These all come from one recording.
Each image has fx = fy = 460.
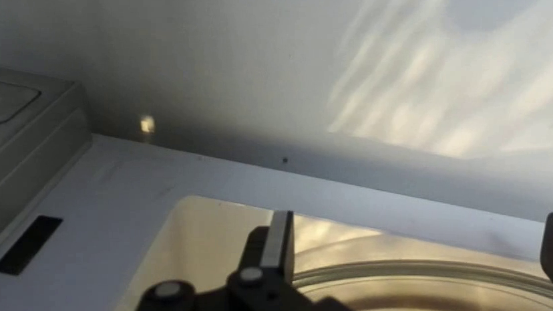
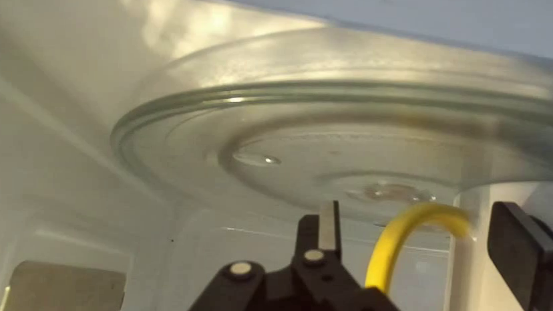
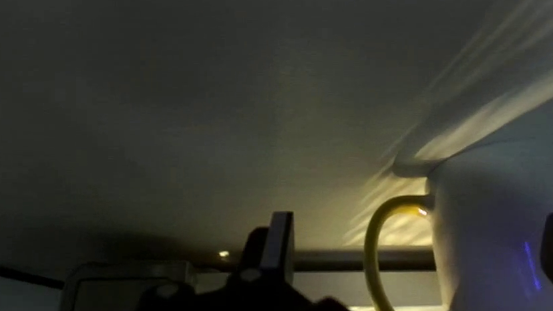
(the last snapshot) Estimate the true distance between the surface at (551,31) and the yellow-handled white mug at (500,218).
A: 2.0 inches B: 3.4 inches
B

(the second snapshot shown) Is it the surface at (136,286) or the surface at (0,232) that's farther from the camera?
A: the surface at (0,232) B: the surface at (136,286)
B

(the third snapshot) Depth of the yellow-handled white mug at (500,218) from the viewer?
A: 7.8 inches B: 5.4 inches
A

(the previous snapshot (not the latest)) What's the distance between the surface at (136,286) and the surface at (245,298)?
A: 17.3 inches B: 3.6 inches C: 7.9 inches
C

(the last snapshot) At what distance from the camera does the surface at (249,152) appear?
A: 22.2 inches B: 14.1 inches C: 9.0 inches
C

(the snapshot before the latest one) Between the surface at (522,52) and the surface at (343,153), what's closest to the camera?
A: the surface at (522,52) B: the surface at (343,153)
A

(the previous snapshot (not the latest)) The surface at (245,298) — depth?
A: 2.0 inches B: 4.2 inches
B

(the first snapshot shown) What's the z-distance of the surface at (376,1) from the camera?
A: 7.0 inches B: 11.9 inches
A

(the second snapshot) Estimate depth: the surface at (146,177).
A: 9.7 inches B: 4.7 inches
A

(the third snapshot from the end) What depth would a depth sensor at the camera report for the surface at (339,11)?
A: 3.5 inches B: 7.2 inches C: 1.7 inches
B

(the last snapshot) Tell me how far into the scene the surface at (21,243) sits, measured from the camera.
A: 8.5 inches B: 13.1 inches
B

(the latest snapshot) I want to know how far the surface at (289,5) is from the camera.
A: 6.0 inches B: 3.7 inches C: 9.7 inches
A

